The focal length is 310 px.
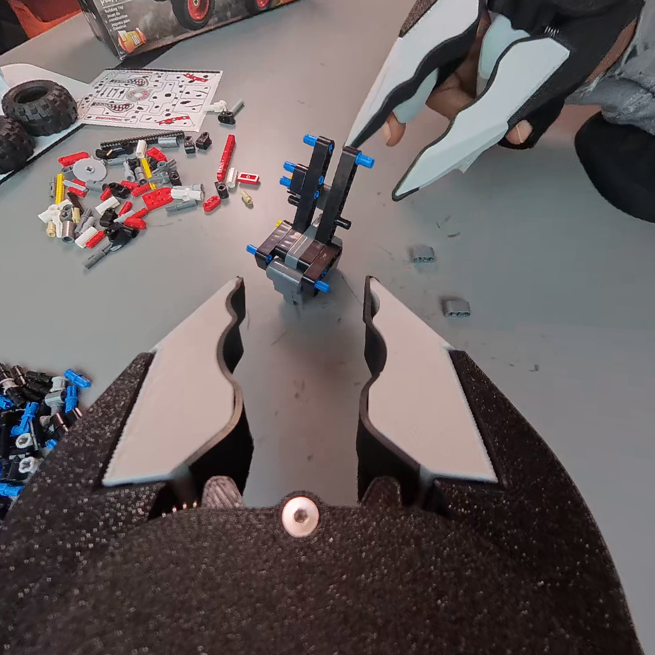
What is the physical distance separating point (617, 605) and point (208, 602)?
2.33 inches

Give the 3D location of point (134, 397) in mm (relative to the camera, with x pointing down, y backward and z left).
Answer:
(17, -76, 48)

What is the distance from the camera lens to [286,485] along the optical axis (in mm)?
160

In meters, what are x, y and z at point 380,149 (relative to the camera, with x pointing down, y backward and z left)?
(-0.156, -0.271, -0.046)

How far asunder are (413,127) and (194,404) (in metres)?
0.31

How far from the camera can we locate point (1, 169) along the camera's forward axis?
0.782ft

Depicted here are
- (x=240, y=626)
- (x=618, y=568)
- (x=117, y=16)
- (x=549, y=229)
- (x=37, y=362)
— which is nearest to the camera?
(x=240, y=626)

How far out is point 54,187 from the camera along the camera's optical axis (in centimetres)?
24.1

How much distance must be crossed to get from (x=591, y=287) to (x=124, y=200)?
34.4 cm

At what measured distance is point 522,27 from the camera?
168mm

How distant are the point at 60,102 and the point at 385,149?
29.0 cm

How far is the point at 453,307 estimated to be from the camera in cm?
19.8

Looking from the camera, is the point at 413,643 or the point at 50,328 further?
the point at 50,328

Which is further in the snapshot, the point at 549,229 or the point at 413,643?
the point at 549,229

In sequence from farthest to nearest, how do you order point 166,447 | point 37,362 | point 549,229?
point 549,229 → point 37,362 → point 166,447

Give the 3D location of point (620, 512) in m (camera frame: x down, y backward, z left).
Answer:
(0.085, -0.158, -0.136)

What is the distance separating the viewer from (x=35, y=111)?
249 mm

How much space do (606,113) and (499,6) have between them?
0.518ft

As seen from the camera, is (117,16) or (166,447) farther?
(117,16)

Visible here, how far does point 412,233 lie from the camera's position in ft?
0.76

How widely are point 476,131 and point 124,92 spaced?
1.140 feet

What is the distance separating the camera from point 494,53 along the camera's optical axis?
0.588 ft

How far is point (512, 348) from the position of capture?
193mm
